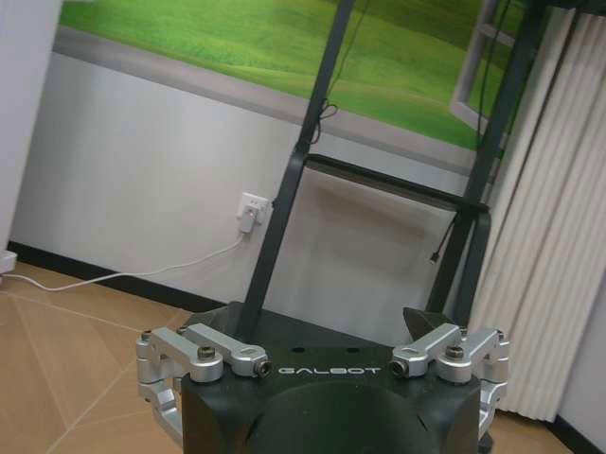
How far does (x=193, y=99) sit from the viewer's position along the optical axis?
45.62 inches

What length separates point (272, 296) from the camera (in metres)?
1.223

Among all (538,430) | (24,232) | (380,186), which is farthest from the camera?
(24,232)

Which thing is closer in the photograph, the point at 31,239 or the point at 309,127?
the point at 309,127

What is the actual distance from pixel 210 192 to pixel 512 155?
0.916 metres

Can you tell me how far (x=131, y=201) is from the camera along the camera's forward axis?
119.4 cm

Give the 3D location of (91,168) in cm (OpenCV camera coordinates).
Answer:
(-66.1, -20.1, 118.1)

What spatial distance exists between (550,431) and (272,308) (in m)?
0.936

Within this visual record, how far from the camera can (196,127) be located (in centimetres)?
116.8

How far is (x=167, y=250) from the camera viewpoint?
121.1cm

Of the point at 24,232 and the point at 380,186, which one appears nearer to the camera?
the point at 380,186

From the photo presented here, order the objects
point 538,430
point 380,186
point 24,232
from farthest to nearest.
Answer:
point 24,232
point 538,430
point 380,186

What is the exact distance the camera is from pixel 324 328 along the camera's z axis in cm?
118.6

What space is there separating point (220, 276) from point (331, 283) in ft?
1.207

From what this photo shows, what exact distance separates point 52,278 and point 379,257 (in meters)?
1.036

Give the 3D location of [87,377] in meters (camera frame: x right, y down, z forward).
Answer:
(-0.429, 0.299, 0.753)

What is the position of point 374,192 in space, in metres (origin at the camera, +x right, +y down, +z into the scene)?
(0.246, -0.125, 1.195)

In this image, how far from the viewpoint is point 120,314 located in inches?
41.64

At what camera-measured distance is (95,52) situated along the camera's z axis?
1140 mm

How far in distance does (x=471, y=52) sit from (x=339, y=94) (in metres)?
0.431

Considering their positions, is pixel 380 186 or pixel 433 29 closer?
pixel 380 186

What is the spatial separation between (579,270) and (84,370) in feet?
4.293

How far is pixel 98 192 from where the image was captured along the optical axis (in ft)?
3.903
